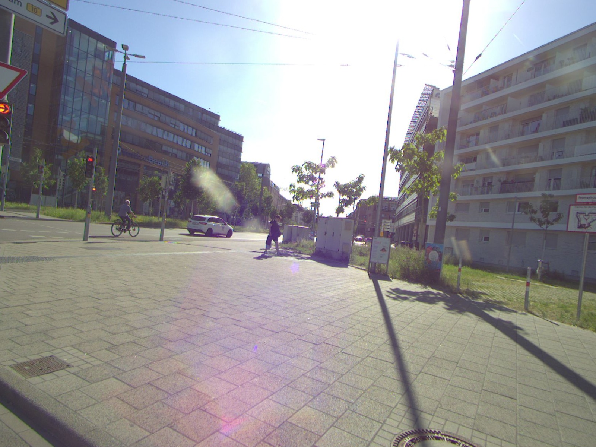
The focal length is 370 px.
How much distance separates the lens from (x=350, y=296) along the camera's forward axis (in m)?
7.80

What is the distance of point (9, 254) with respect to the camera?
352 inches

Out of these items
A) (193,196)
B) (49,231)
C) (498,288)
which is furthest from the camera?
(193,196)

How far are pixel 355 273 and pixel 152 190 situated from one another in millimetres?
46488

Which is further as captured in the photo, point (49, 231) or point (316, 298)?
point (49, 231)

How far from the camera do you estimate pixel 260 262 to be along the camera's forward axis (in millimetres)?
12856

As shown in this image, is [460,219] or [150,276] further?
[460,219]

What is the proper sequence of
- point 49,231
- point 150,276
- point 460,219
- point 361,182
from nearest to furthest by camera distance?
point 150,276 → point 49,231 → point 361,182 → point 460,219

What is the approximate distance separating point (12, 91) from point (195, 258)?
6.19 metres

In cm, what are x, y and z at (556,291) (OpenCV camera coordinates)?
(1021, 259, 1452)

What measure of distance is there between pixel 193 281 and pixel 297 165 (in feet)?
56.9

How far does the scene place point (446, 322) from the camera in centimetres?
640

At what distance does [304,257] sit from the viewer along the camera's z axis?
53.9ft

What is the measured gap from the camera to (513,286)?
47.1 feet

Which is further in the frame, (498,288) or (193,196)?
(193,196)

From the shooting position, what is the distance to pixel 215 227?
92.3ft

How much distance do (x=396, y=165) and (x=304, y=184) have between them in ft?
30.4

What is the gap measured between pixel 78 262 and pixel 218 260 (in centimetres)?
412

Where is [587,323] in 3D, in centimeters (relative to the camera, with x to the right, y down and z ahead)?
(599, 200, 757)

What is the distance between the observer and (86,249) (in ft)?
37.6

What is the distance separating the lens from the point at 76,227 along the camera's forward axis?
20.6 meters

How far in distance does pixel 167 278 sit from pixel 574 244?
120ft

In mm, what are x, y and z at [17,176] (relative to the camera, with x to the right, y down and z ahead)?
(-44607, -7212, 58424)
